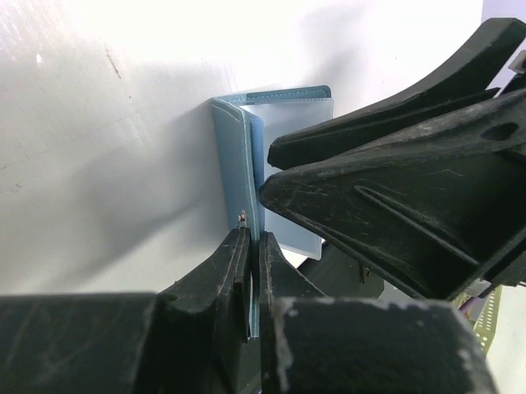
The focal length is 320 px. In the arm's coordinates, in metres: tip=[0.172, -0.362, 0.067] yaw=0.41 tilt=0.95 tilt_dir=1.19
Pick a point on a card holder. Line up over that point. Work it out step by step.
Card holder: at (249, 119)
Spot straight below the gripper: (186, 205)
Error right in the picture ≈ -0.005 m (measured parallel to the ground, though from here the point appears right of the landing spot)
Error up in the picture ≈ 0.052 m
Picture right, in the arm's axes = (cos(yaw), sin(yaw)) = (cos(0.41), sin(0.41)) = (0.917, 0.399)
Picture up, in the arm's axes = (-sin(yaw), cos(yaw)) = (-0.399, 0.917)
Move = error right * picture right + error up * picture up = -0.005 * (0.917, 0.399) + 0.052 * (-0.399, 0.917) = (-0.025, 0.046) m
Target = tip + move = (0.172, -0.362) + (-0.025, 0.046) = (0.147, -0.316) m
Distance to move = sqrt((-0.025)^2 + 0.046^2) = 0.052 m
Lined up before the move (within 0.02 m)? 0.052 >= 0.02, so no
